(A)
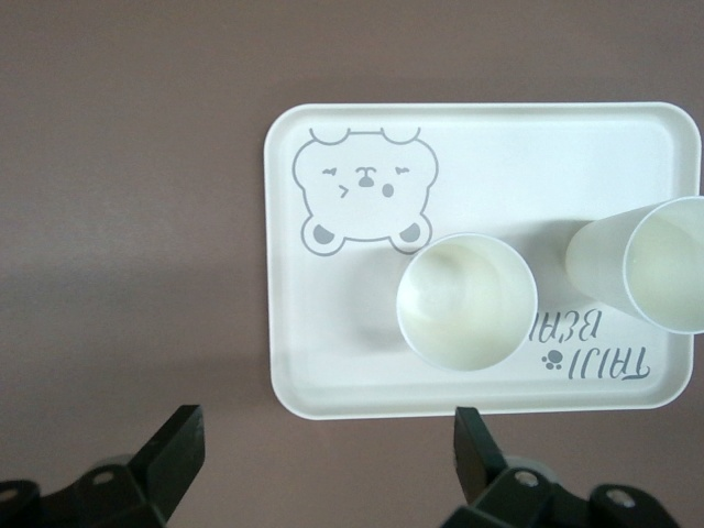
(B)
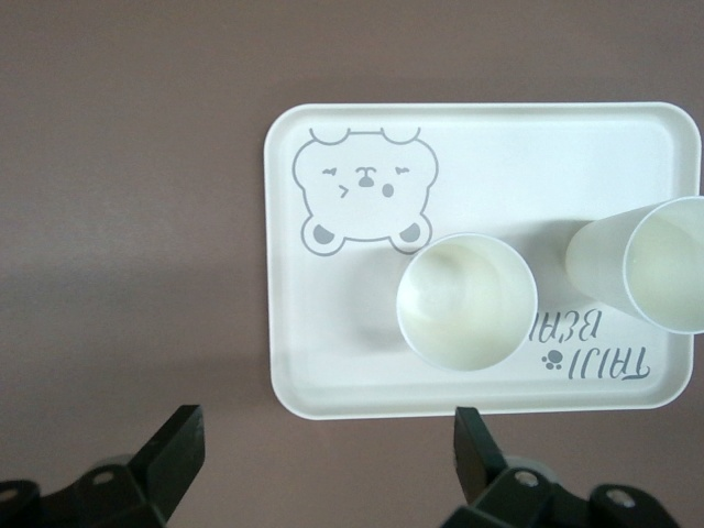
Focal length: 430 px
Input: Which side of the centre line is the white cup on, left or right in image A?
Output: Right.
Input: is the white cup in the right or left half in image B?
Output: Right.
